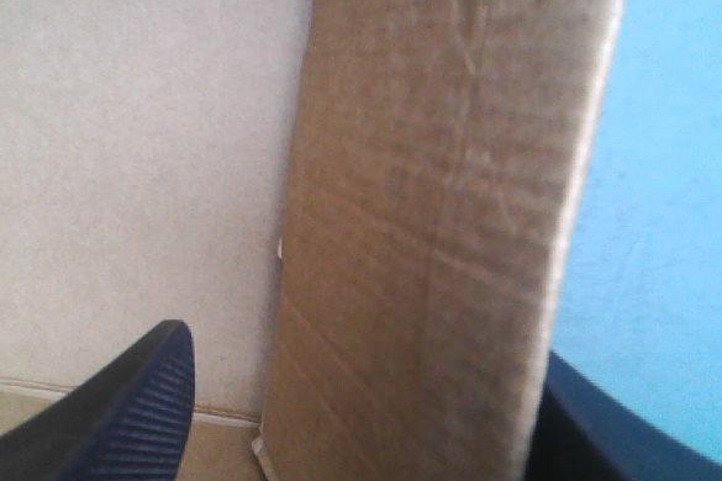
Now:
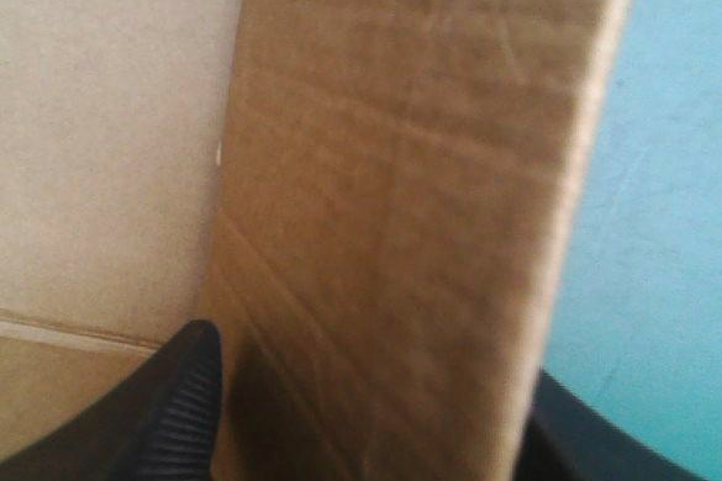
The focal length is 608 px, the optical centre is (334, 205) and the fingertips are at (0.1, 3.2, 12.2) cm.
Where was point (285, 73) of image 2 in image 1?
[336, 193]
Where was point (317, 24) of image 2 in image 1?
[361, 161]
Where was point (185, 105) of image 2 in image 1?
[244, 207]
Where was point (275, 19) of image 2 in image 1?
[325, 148]
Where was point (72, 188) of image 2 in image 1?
[151, 281]
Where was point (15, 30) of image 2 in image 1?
[100, 154]
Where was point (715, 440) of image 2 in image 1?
out of view
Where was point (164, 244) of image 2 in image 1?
[230, 325]
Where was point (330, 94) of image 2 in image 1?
[375, 217]
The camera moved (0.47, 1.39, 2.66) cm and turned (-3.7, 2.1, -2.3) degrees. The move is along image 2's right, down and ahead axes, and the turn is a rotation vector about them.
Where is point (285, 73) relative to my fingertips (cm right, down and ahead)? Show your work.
Match in image 1: (336, 193)
Lens distortion: small
Without the rotation = (336, 193) rotated by (3.7, -2.1, 2.3) degrees = (315, 153)
Disparity in y = 153 - 73 = 80 px
Pixels from centre = 153 - 205 = -52 px
Depth = (focal length * move down - pixels from centre * move ahead) / disparity = (608 * 1.39 - (-52) * 2.66) / 80 = (845.12 - (-138.32)) / 80 = 983.44 / 80 = 12.3 cm
Right of the camera = (x - centre x) * depth / focal length = (285 - 334) * 12.3 / 608 = -1.0 cm
Down from the camera = (y - centre y) * depth / focal length = (73 - 205) * 12.3 / 608 = -2.7 cm
From the fingertips = (right, down, depth) - fingertips = (-1.0, -2.7, 12.3) - (0.1, 3.2, 12.2) = (-1.1, -5.9, 0.1) cm
If I closed now, would that point be between the fingertips? no
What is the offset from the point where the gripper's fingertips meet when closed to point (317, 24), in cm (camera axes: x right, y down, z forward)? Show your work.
Match in image 1: (361, 161)
Lens distortion: small
Without the rotation = (361, 161) rotated by (3.7, -2.1, 2.3) degrees = (341, 122)
Disparity in y = 122 - 24 = 98 px
Pixels from centre = 122 - 205 = -83 px
Depth = (focal length * move down - pixels from centre * move ahead) / disparity = (608 * 1.39 - (-83) * 2.66) / 98 = (845.12 - (-220.78)) / 98 = 1065.9 / 98 = 10.9 cm
Right of the camera = (x - centre x) * depth / focal length = (317 - 334) * 10.9 / 608 = -0.3 cm
Down from the camera = (y - centre y) * depth / focal length = (24 - 205) * 10.9 / 608 = -3.2 cm
From the fingertips = (right, down, depth) - fingertips = (-0.3, -3.2, 10.9) - (0.1, 3.2, 12.2) = (-0.4, -6.4, -1.3) cm
If I closed now, would that point be between the fingertips? no
